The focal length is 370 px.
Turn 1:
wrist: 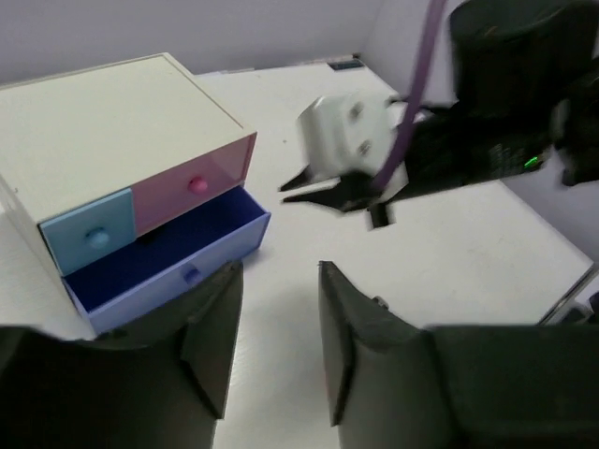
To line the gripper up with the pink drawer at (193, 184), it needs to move 10 cm left.
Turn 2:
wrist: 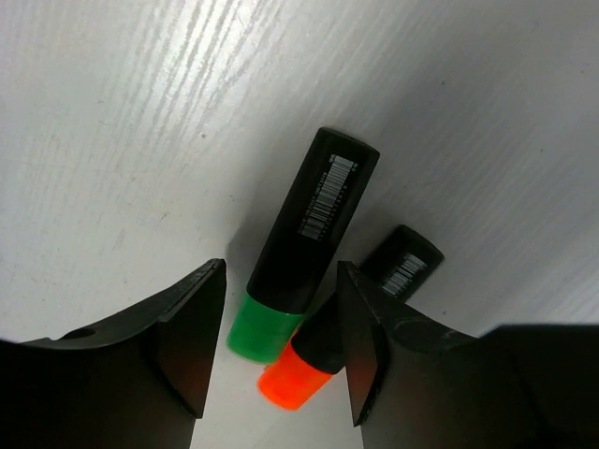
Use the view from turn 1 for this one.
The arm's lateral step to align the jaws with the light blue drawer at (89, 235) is 17 cm left.
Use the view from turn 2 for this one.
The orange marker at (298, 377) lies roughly 6 cm from the fingertips.
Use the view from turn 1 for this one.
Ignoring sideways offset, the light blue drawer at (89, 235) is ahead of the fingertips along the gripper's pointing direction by 11 cm.
